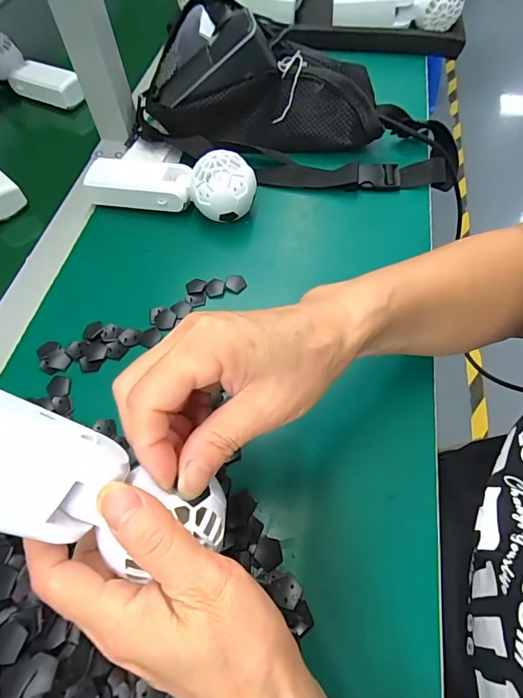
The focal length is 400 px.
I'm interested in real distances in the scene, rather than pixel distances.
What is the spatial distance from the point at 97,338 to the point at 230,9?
15.08 inches

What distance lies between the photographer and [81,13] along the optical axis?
395mm

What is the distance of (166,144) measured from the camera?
466mm

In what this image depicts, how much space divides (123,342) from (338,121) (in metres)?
0.32

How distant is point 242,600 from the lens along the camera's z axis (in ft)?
0.53

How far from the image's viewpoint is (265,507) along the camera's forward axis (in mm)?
273

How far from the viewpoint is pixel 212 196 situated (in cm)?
37.7

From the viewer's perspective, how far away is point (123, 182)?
401 millimetres

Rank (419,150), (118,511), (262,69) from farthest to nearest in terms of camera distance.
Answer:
(419,150), (262,69), (118,511)

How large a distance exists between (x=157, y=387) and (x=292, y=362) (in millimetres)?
60

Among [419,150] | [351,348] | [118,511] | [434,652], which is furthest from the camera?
[419,150]

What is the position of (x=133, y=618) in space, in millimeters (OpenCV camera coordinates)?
(-51, 106, 157)

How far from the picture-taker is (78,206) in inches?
16.14

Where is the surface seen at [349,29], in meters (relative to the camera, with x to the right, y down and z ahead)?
(0.124, -0.451, 0.581)

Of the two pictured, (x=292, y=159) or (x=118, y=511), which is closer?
(x=118, y=511)

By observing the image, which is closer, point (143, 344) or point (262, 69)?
point (143, 344)

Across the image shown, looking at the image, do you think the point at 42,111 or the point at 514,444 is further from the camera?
the point at 42,111

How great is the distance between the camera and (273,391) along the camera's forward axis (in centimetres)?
18.3

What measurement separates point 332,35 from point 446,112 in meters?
1.70

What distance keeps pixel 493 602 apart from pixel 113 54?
1.861ft

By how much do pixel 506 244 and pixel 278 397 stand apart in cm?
20.3

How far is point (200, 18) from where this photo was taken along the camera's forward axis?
1.483 feet

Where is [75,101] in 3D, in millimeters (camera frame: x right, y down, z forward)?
(-244, -323, 532)
